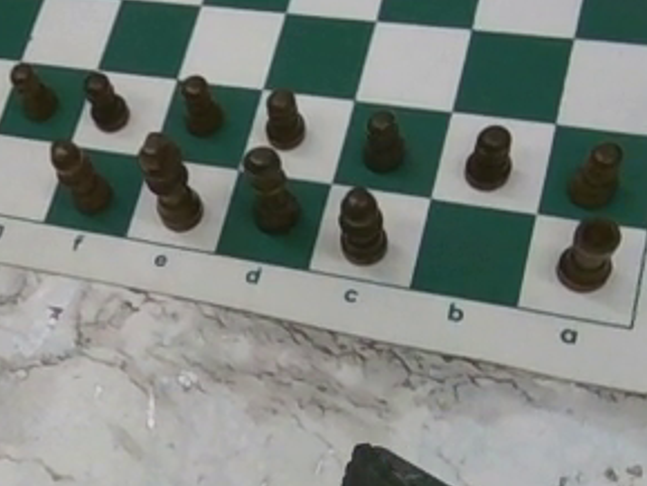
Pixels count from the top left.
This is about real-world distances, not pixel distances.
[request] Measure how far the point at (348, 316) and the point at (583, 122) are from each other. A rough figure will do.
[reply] 11 centimeters
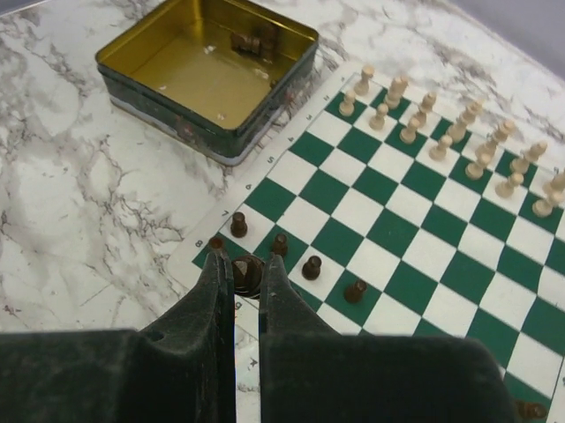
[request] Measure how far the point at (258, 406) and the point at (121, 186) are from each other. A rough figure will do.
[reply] 34 centimeters
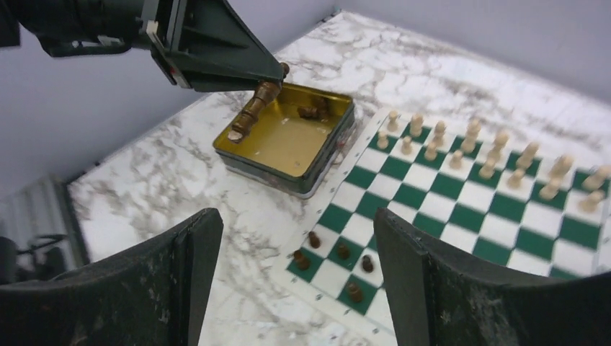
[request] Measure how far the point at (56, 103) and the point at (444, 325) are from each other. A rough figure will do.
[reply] 69 centimeters
